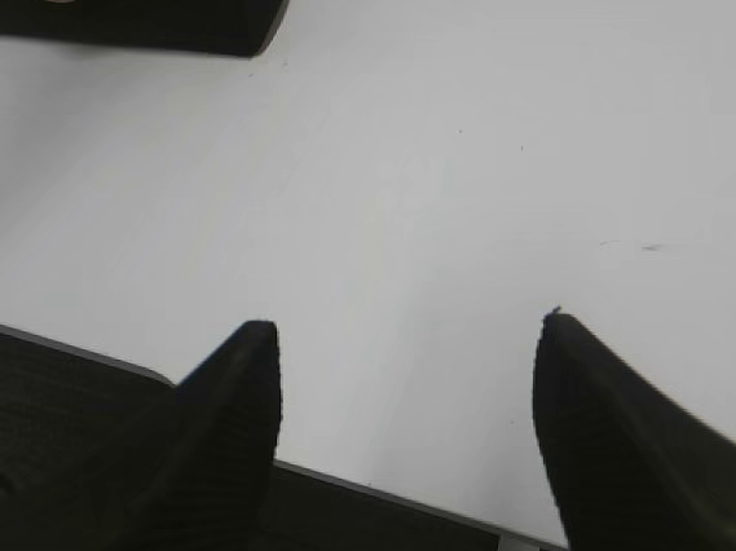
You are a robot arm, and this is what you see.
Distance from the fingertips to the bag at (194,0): 24.2 centimeters.
